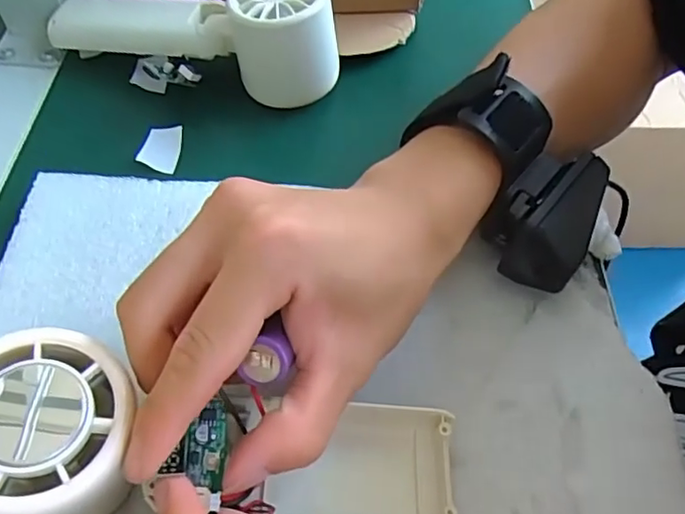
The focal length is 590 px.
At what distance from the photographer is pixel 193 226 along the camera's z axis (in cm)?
18.1

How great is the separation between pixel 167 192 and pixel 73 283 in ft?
0.203

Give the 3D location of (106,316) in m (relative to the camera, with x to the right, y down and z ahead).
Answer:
(-0.100, 0.025, 0.250)

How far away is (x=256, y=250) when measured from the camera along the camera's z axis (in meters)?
0.167

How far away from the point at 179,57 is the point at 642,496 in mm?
302

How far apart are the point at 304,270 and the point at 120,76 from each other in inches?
9.14

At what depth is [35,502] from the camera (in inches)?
6.31

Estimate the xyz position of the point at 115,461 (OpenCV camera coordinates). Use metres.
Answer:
(-0.066, 0.059, 0.171)

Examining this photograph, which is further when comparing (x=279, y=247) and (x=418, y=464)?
(x=418, y=464)

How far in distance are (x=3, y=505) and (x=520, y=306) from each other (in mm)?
207

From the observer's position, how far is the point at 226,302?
0.547ft

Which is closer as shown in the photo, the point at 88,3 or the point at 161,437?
the point at 161,437

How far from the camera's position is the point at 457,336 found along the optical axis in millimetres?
255

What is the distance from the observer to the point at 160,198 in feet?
0.939

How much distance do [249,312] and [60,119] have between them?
0.238m

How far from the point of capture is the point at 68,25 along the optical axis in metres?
0.339

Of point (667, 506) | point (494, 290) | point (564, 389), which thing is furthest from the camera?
point (494, 290)

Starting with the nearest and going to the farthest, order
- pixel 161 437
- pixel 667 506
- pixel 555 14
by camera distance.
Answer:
pixel 161 437
pixel 667 506
pixel 555 14

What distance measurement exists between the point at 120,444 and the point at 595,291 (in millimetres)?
208

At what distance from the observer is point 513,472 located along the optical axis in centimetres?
22.2

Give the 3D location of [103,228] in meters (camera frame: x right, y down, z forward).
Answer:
(-0.111, -0.013, 0.274)

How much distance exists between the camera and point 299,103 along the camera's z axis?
334 millimetres

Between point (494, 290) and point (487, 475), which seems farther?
point (494, 290)
